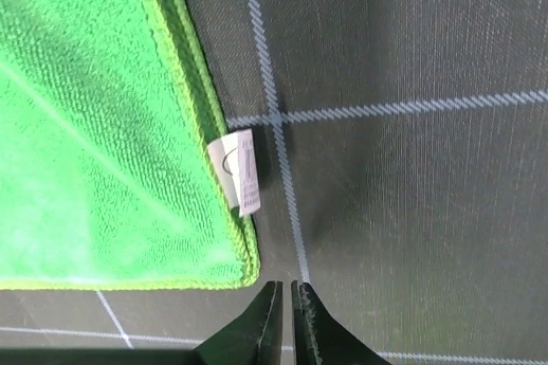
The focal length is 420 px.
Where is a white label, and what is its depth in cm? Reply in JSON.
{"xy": [232, 151], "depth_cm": 12.9}
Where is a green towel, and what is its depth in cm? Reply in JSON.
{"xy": [88, 115], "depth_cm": 13.3}
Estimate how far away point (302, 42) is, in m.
0.112
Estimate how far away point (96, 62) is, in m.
0.123
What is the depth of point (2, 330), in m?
0.242
